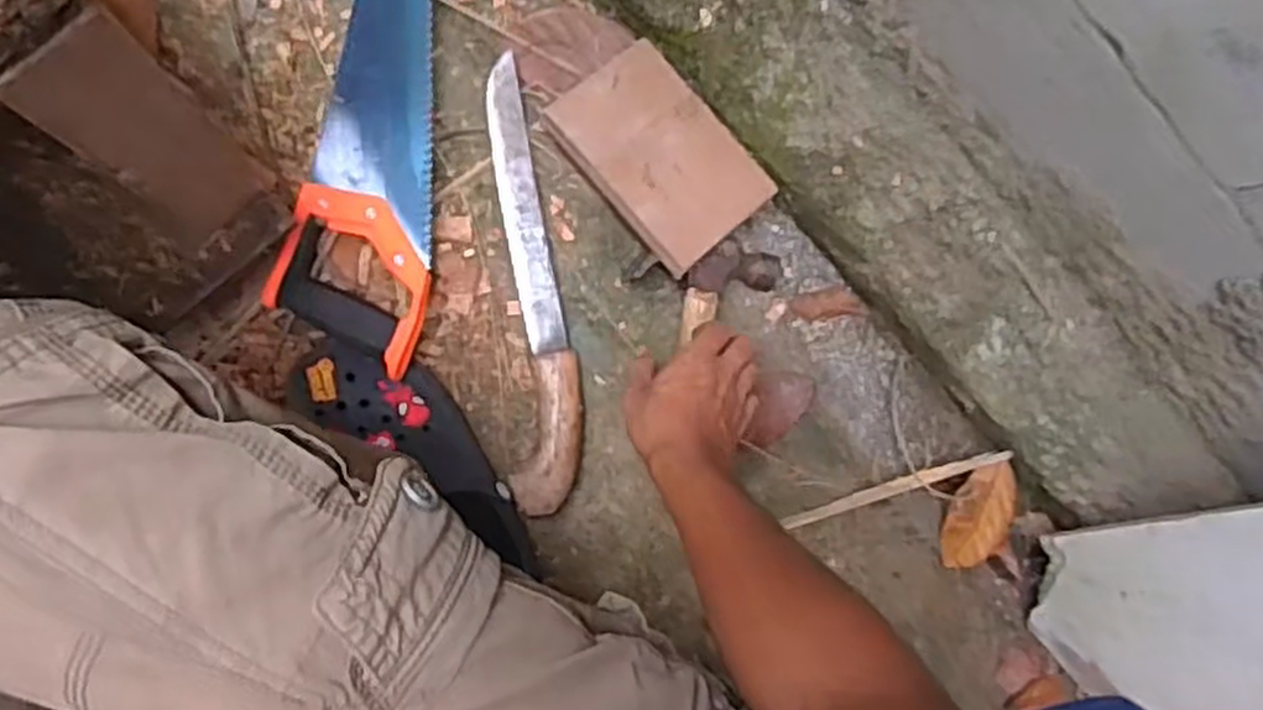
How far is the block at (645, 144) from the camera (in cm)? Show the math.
Edges: (588, 75), (728, 237)
True span ≈ 17.1 cm
Span in the image = √((728 − 588)² + (237 − 75)²) = 214 px
Focal length ≈ 930 px
Depth = focal length × true span / span in the image = 930 × 17.1 / 214 = 74.3 cm
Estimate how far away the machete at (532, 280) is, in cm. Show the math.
Edges: (508, 50), (540, 518)
True span ≈ 37.8 cm
Span in the image = √((540 − 508)² + (518 − 50)²) = 469 px
Depth = focal length × true span / span in the image = 930 × 37.8 / 469 = 75.0 cm
